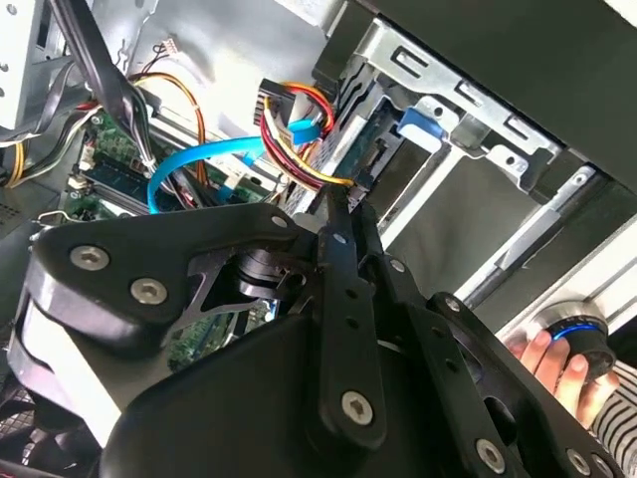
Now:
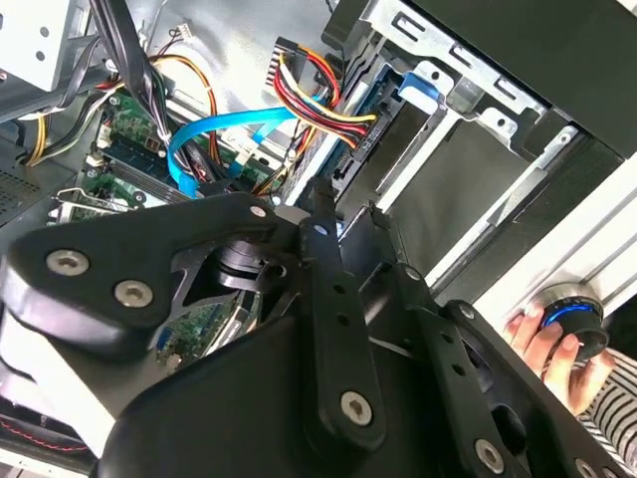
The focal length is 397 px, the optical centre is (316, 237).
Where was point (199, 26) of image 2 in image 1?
[185, 41]
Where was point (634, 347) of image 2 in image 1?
[633, 354]
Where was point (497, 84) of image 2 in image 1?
[507, 123]
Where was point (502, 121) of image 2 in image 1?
[511, 160]
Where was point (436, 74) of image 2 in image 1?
[439, 110]
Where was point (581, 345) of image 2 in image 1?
[589, 364]
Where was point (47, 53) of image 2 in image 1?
[7, 88]
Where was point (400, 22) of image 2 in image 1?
[400, 57]
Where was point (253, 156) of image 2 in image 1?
[245, 176]
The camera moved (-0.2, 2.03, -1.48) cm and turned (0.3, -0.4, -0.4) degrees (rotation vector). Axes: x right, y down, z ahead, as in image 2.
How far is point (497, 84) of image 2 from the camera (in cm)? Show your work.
Same point in image 1: (507, 123)
Lens distortion: small
Corrected for the turn = (507, 123) rotated by (-0.3, 0.4, 0.4) degrees = (511, 126)
Parallax in y = 126 - 84 = 42 px
Pixels from centre = 126 - 237 = -111 px
Depth = (focal length * move down - pixels from centre * move ahead) / parallax = (397 * 2.03 - (-111) * (-1.48)) / 42 = (805.91 - 164.28) / 42 = 641.63 / 42 = 15.3 cm
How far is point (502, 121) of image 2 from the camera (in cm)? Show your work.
Same point in image 1: (511, 160)
Lens distortion: small
Corrected for the turn = (511, 160) rotated by (-0.3, 0.4, 0.4) degrees = (515, 163)
Parallax in y = 163 - 121 = 42 px
Pixels from centre = 163 - 237 = -74 px
Depth = (focal length * move down - pixels from centre * move ahead) / parallax = (397 * 2.03 - (-74) * (-1.48)) / 42 = (805.91 - 109.52) / 42 = 696.39 / 42 = 16.6 cm
